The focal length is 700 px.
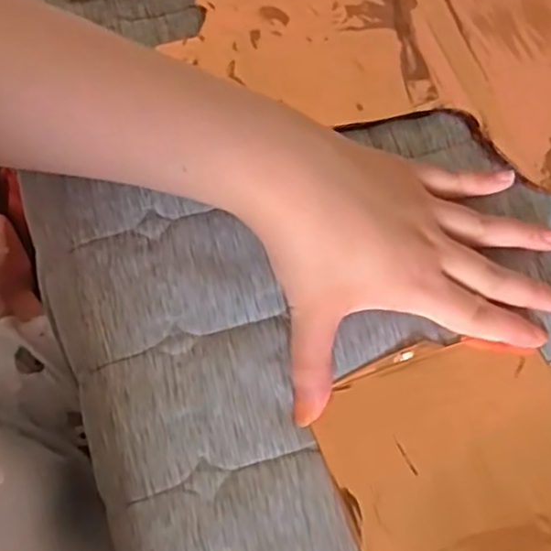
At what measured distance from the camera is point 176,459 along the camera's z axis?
13.77 inches

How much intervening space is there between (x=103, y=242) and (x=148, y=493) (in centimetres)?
12.8

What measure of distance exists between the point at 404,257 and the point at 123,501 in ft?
0.583

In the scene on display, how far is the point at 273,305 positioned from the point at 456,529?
137 millimetres

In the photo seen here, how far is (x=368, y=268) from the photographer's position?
0.324m

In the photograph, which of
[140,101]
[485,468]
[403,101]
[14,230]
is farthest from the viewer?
[14,230]

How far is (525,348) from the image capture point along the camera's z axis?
0.366 meters

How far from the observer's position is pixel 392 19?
1.339 ft

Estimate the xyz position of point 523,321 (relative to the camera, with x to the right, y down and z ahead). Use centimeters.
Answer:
(13.0, 2.3, 36.5)

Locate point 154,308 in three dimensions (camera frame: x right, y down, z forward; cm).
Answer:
(-6.2, 1.6, 36.7)

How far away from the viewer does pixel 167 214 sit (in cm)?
38.5

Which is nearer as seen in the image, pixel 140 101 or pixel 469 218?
pixel 140 101

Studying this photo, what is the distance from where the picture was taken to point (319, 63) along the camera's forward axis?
1.301 feet

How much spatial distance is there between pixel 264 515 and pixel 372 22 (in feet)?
0.916

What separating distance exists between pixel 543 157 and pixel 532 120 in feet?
0.081

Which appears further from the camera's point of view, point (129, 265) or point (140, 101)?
point (129, 265)

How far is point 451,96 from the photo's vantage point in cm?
39.8

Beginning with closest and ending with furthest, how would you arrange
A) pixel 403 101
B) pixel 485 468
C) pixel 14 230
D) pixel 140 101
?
pixel 140 101 < pixel 485 468 < pixel 403 101 < pixel 14 230

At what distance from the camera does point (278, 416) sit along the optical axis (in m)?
0.355

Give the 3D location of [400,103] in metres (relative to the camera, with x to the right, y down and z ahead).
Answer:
(0.073, -0.100, 0.394)

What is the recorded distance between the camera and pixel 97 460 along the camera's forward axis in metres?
0.370

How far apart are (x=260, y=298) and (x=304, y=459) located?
0.268 feet

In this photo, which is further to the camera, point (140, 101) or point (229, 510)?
point (229, 510)
